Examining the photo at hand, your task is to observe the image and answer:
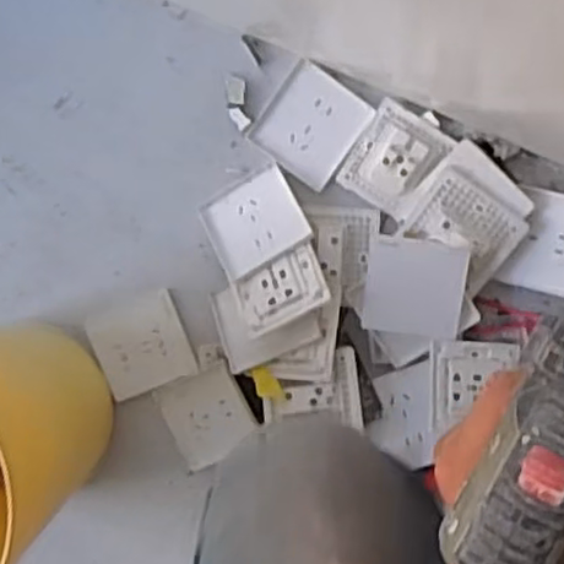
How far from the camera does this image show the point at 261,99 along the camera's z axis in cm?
77.3

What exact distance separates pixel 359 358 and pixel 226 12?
333 millimetres

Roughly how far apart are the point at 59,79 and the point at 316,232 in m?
0.285

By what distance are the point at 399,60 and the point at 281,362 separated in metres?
0.282

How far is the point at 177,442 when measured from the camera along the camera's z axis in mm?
793

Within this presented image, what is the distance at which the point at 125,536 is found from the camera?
2.684ft

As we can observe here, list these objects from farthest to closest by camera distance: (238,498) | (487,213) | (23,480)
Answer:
(23,480) > (487,213) > (238,498)

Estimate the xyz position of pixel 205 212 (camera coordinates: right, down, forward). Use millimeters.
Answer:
(-70, -63, 782)

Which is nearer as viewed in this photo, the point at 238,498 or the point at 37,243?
the point at 238,498

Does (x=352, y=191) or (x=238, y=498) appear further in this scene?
(x=352, y=191)

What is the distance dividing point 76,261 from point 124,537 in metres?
0.271

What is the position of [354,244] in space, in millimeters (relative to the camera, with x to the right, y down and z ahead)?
(65, -33, 753)

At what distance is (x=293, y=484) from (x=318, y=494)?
1.5cm

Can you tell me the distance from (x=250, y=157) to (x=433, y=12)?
0.662 ft

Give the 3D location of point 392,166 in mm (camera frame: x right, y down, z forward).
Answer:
(97, -101, 735)

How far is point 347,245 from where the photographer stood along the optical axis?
29.63 inches

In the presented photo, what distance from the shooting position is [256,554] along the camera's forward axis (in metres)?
0.467

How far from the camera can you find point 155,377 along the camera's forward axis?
0.796 m

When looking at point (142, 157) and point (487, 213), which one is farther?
point (142, 157)

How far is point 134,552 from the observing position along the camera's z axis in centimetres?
81.9

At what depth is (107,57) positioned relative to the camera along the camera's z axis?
0.798 metres

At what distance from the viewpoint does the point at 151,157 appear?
79.7 centimetres

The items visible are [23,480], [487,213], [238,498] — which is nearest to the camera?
[238,498]
